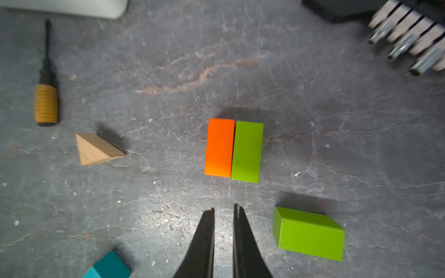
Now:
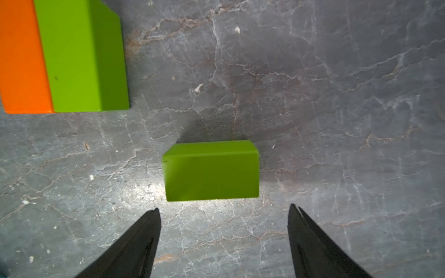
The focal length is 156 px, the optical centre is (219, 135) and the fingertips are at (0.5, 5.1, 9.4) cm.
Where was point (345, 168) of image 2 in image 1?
[401, 256]
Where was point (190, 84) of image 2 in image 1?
[292, 170]
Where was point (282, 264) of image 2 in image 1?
out of view
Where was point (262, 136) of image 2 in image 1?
[337, 215]
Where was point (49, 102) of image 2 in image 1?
[229, 173]
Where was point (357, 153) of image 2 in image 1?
[411, 246]
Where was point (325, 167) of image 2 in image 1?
[385, 250]
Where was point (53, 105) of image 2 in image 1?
[231, 174]
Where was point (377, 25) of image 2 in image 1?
[422, 161]
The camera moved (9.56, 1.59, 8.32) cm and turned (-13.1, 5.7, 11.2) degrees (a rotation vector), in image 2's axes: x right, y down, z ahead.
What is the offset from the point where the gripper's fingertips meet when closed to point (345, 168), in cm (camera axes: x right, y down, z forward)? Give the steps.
Match in image 1: (401, 256)
Lens distortion: small
With the camera's turn undone = (401, 256) rotated by (13.1, -5.7, -11.2) degrees = (365, 171)
Disparity in x = 365 - 345 = 20 px
Pixels from centre = 365 - 219 = 146 px
Depth = (focal length × move right - pixels from centre × move ahead) / disparity = (156 × 9.56 - 146 × 8.32) / 20 = (1491.36 - 1214.72) / 20 = 276.64 / 20 = 13.8 cm
Right of the camera ≈ 11.1 cm
Down from the camera ≈ 2.8 cm
From the fingertips = (right, down, depth) - fingertips = (11.1, 2.8, 13.8) - (0.5, 5.1, 9.4) = (10.6, -2.3, 4.4) cm
Would closing now pinch that exact spot? no
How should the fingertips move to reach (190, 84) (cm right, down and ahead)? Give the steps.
Match in image 1: (292, 170)
Lens distortion: small
With the camera's turn undone = (292, 170) rotated by (13.1, -5.7, -11.2) degrees = (275, 121)
Disparity in x = 275 - 190 = 85 px
Pixels from centre = 275 - 219 = 56 px
Depth = (focal length × move right - pixels from centre × move ahead) / disparity = (156 × 9.56 - 56 × 8.32) / 85 = (1491.36 - 465.92) / 85 = 1025.44 / 85 = 12.1 cm
Right of the camera ≈ -2.2 cm
Down from the camera ≈ -3.6 cm
From the fingertips = (right, down, depth) - fingertips = (-2.2, -3.6, 12.1) - (0.5, 5.1, 9.4) = (-2.7, -8.7, 2.7) cm
Would closing now pinch that exact spot? no
